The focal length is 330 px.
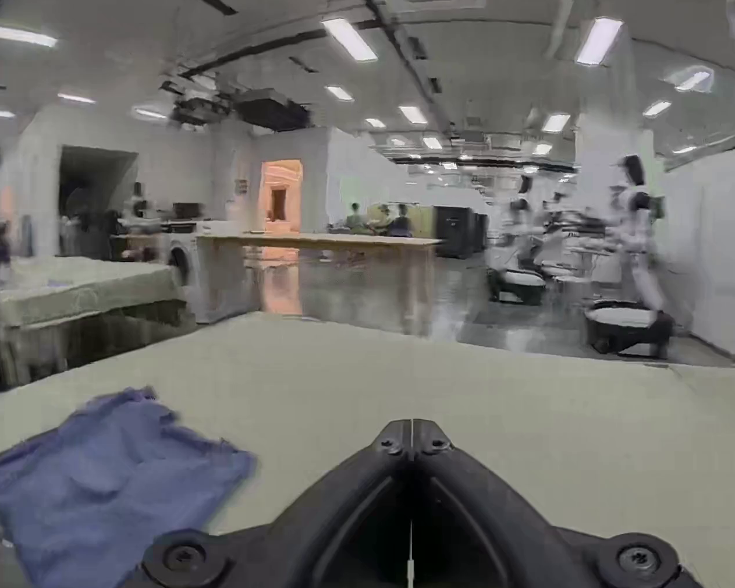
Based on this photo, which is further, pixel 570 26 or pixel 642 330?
pixel 570 26

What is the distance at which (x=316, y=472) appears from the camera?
46.4 centimetres

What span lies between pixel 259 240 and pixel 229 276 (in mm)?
776

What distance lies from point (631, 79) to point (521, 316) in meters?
5.104

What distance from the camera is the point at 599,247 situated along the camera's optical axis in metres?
3.035

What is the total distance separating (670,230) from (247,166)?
329.70 inches

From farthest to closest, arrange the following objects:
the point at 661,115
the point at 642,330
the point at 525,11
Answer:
the point at 661,115
the point at 525,11
the point at 642,330

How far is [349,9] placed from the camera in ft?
11.602

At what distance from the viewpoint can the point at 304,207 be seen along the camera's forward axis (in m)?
7.342

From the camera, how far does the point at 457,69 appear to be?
6314mm

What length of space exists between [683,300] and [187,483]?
12.759ft

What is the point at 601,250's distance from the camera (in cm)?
302.1

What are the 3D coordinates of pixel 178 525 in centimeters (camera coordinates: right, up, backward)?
(-25.4, -29.4, -31.7)

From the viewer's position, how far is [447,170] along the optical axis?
7441 millimetres

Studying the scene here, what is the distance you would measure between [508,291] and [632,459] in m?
3.335

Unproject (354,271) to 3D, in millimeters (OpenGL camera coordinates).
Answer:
(-255, 429, -6188)

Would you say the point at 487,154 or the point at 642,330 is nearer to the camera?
the point at 642,330

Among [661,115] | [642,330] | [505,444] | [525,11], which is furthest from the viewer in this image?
[661,115]

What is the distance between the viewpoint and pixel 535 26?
420.1 centimetres

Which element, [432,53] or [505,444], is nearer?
[505,444]

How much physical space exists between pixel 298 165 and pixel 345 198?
4.470 ft

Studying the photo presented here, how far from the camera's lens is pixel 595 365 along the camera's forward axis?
83.9 centimetres

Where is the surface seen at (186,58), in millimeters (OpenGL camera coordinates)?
(-3697, 4432, -4760)
